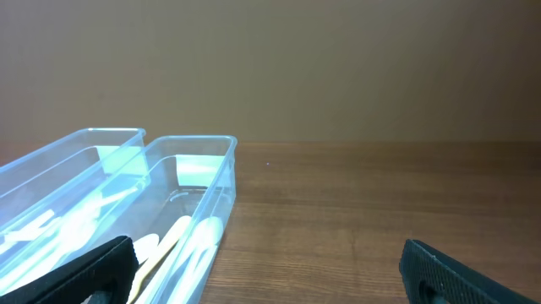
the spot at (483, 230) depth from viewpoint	352 mm
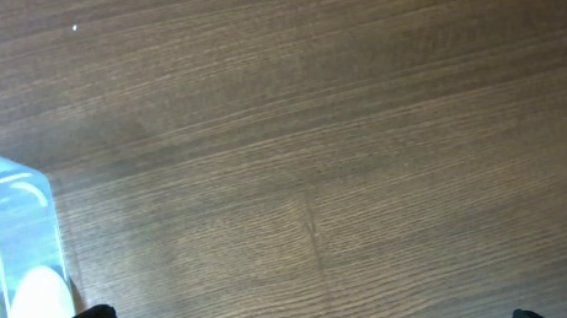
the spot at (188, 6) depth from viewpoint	324 mm
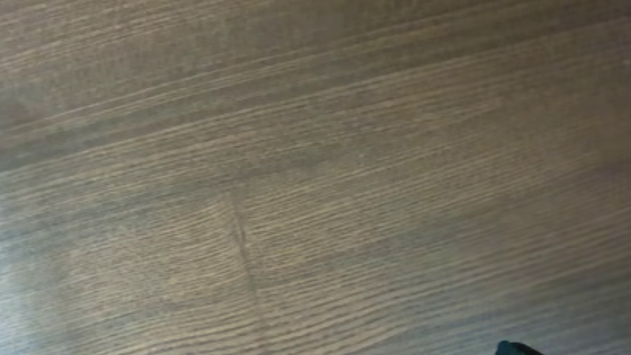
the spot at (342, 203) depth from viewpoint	286 mm
